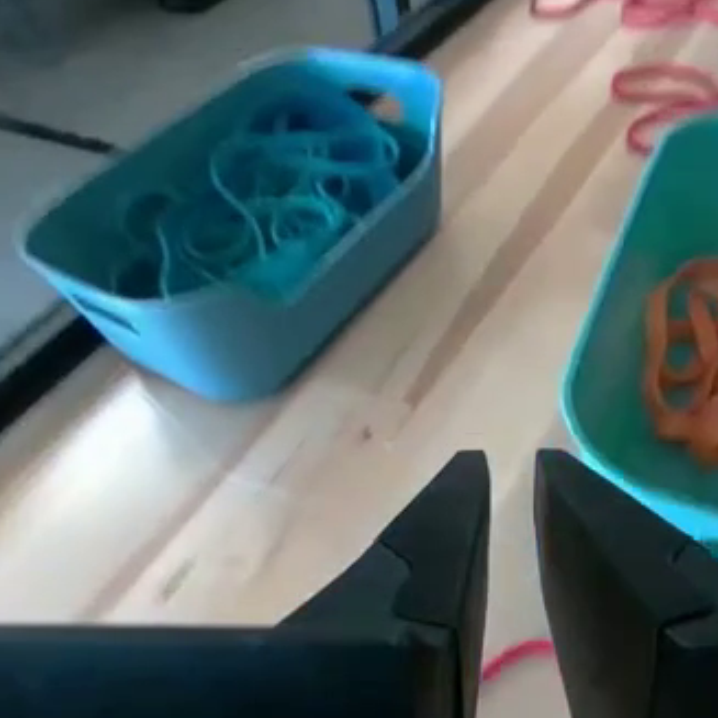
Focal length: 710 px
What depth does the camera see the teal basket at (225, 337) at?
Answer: 0.221 meters.
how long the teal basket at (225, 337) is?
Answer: 0.156 meters.
